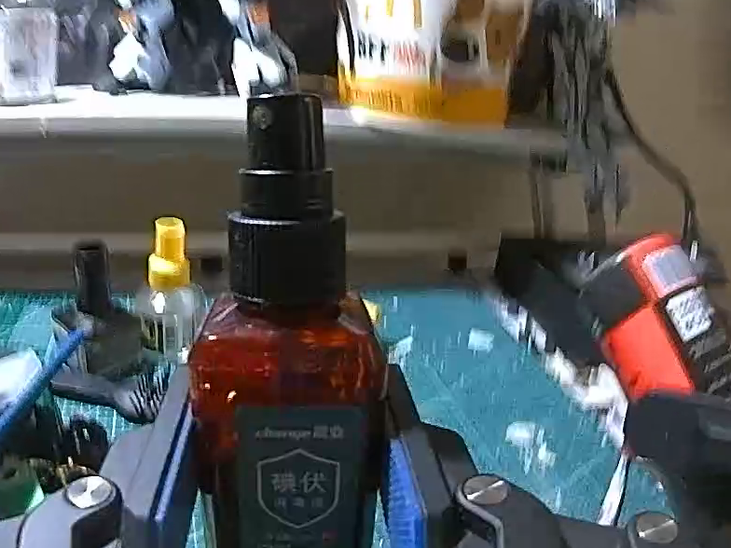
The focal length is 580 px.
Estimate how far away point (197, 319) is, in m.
0.36
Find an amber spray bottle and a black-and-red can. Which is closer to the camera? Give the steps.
Amber spray bottle: pixel (284, 359), depth ≈ 9.6 cm
Black-and-red can: pixel (663, 337), depth ≈ 12.2 cm
Comparison: 9.6 < 12.2
Closer: amber spray bottle
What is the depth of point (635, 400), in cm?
12.1
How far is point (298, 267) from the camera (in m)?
0.10
